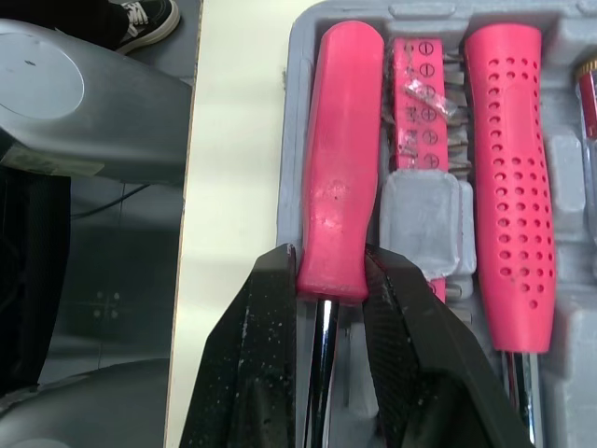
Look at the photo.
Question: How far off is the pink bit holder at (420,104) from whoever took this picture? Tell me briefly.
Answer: Roughly 11.4 centimeters from the viewpoint.

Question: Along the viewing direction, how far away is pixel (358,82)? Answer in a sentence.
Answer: It's 10.5 centimeters away.

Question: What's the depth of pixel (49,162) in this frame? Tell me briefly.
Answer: Roughly 23.8 centimeters from the viewpoint.

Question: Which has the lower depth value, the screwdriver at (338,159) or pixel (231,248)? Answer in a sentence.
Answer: The screwdriver at (338,159) sits closer.

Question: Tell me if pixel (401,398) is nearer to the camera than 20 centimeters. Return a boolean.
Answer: true

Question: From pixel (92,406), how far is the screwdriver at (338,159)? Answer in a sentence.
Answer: It comes to 23.0 centimeters.

